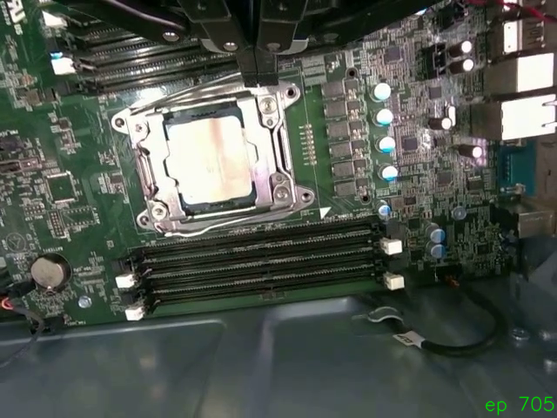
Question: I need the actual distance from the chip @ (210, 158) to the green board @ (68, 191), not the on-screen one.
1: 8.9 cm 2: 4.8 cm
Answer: 1

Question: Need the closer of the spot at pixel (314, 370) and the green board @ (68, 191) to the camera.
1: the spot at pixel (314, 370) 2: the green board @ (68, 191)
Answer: 1

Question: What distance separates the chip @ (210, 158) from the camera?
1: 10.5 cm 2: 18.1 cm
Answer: 2

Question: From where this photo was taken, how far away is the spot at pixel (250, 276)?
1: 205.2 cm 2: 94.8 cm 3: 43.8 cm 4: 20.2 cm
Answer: 4

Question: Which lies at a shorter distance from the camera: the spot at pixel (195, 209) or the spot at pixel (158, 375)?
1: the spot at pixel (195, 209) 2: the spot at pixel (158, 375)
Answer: 2

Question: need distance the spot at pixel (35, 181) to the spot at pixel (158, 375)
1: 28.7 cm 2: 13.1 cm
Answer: 2

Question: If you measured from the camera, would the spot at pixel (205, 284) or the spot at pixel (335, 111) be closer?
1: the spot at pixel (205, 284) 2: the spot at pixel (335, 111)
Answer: 2

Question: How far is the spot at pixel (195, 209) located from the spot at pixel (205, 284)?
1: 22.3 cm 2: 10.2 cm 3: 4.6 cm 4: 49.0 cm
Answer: 3

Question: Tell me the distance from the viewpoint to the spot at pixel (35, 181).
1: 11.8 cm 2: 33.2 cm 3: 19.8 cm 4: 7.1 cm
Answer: 3

